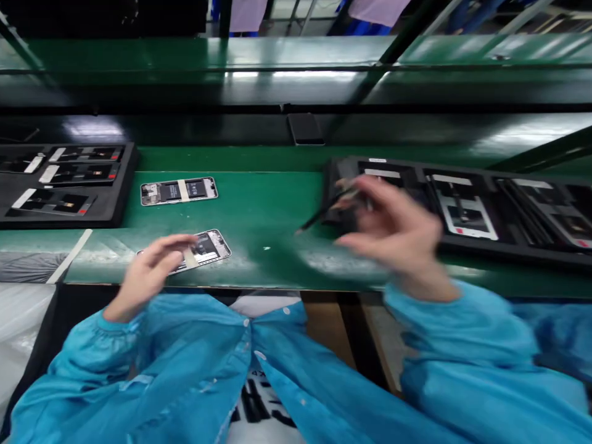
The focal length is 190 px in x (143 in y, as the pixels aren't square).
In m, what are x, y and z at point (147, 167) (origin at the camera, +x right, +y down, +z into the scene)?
(-0.338, -0.181, 0.370)

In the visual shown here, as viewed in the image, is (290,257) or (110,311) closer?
(110,311)

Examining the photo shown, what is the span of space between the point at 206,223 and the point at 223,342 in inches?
10.86

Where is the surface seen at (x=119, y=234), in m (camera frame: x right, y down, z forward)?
(-0.336, 0.038, 0.289)

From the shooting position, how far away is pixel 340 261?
0.44 metres

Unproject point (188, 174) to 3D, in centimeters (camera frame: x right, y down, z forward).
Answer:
(-23.2, -15.1, 39.3)

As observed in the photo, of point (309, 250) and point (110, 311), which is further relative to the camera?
point (309, 250)

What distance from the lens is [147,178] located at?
0.35m

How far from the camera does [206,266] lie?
326mm

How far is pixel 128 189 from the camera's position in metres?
0.32

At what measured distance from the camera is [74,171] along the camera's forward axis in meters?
0.26

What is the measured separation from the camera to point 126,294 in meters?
0.18

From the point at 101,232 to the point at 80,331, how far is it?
0.734ft

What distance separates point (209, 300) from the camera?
0.46 metres

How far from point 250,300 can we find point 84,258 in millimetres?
415

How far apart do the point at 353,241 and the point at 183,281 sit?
0.911 feet

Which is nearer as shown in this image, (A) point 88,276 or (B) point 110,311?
(B) point 110,311

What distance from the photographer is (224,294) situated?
1.864 feet

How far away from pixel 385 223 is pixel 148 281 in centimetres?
28.2

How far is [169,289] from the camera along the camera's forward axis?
48.0cm

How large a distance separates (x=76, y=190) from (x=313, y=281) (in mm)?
547
